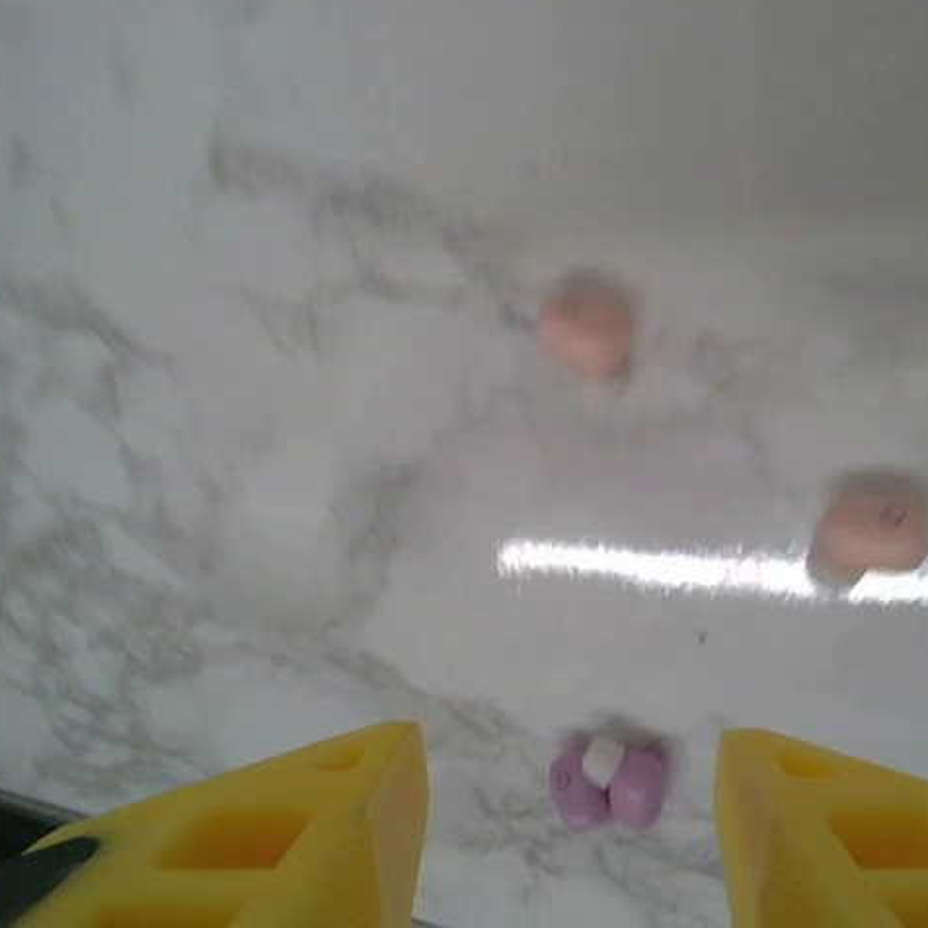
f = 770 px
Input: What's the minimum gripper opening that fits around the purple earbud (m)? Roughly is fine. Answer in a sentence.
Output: The span of the purple earbud from edge to edge is 0.03 m.
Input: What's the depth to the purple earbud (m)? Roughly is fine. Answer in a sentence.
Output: In camera coordinates, the purple earbud has a depth of 0.21 m.
